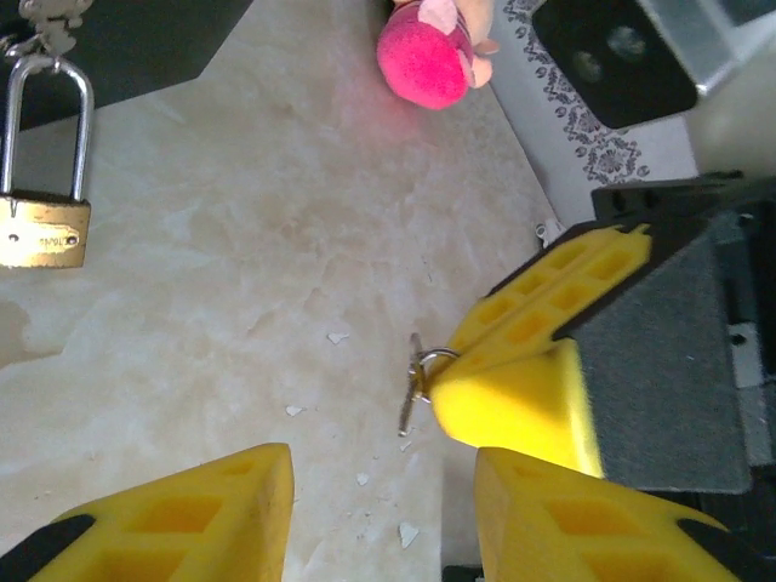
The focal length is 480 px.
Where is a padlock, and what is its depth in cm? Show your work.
Pixel: (44, 224)
Edges: (43, 266), (50, 57)
Size in pixels = √((50 − 43)² + (266 − 57)²) = 209 px
Real size ≈ 7.1 cm
Depth = focal length × real size / size in pixels = 480 × 7.1 / 209 = 16.3 cm
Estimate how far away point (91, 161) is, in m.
0.208
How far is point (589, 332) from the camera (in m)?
0.093
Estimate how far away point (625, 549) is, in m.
0.058
